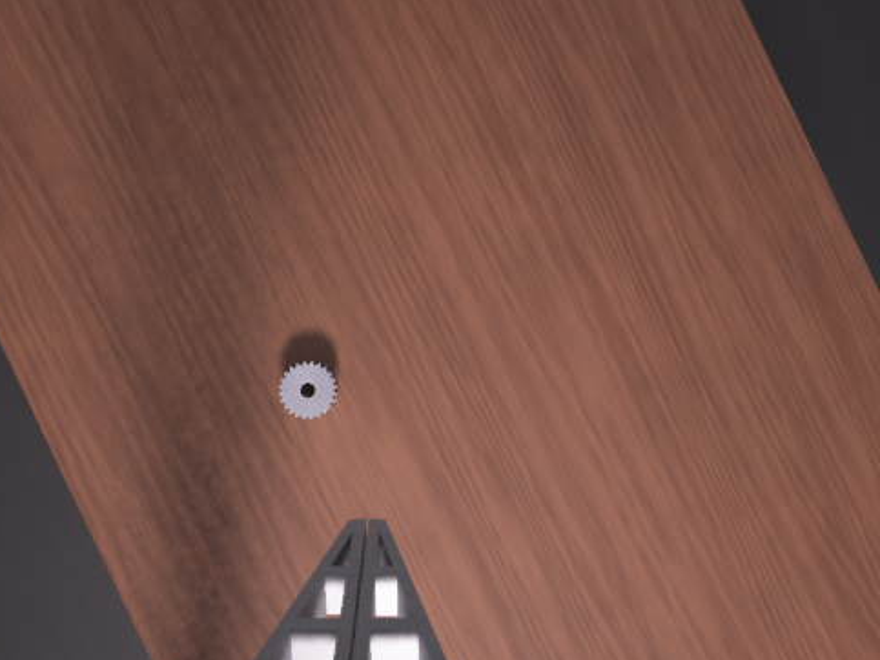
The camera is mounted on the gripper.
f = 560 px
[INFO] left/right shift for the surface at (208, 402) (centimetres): 12 to the left
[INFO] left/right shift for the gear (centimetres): 6 to the left
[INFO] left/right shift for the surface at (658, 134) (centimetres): 18 to the right
